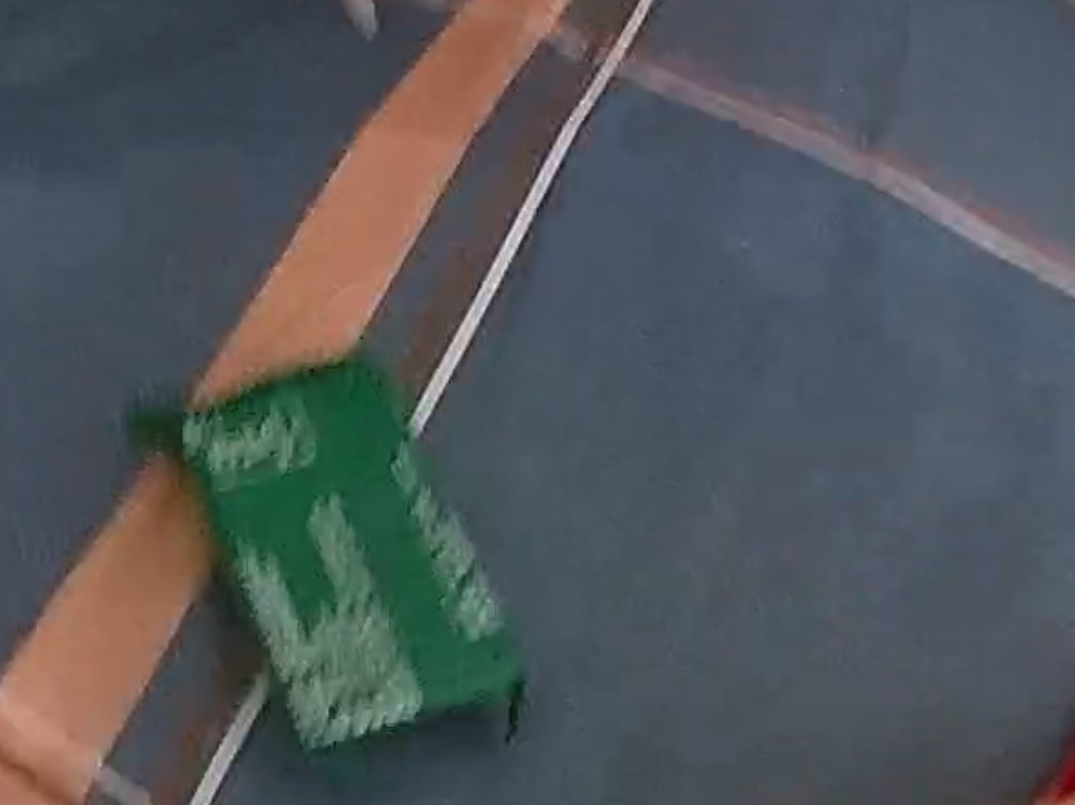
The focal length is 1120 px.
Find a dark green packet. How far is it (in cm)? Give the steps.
Pixel: (360, 579)
Edge pixels: (243, 611), (445, 510)
Size in the image = √((445 - 243)² + (611 - 510)²) = 226 px
True size ≈ 3.9 cm
Distance = focal length × true size / size in the image = 1120 × 3.9 / 226 = 19.3 cm
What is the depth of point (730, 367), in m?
0.241
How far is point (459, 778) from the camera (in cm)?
20.1
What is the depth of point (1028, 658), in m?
0.218
